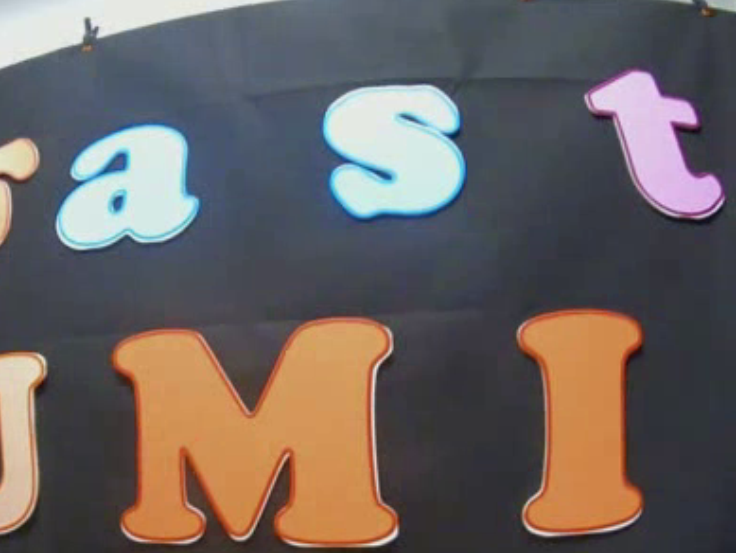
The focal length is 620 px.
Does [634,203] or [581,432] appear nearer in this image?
[581,432]

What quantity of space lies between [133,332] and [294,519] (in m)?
0.386

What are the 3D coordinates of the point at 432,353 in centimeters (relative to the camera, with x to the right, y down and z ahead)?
(8.4, 11.0, 79.3)

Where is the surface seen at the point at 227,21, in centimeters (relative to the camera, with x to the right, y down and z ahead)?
(-23.1, -57.5, 108.7)

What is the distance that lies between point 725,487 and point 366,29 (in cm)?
98.7

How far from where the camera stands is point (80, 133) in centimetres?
102.0

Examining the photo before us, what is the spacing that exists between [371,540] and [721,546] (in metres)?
0.486

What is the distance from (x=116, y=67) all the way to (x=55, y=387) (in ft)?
2.329

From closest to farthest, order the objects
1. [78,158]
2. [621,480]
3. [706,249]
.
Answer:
[621,480], [706,249], [78,158]

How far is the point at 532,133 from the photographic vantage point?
92.4 cm

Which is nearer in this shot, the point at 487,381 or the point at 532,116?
the point at 487,381

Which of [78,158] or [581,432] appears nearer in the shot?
[581,432]

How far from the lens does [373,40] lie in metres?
1.028

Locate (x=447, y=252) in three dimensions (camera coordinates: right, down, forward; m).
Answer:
(0.109, -0.040, 0.850)

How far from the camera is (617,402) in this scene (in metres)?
0.749

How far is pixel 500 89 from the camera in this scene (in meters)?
0.964

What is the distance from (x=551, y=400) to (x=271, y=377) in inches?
14.43

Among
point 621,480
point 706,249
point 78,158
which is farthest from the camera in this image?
point 78,158

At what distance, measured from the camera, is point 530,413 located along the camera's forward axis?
75.2 centimetres

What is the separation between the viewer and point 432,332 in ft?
2.640

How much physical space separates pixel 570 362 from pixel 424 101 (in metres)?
0.502

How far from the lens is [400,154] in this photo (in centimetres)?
92.0

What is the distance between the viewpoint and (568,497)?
708 mm
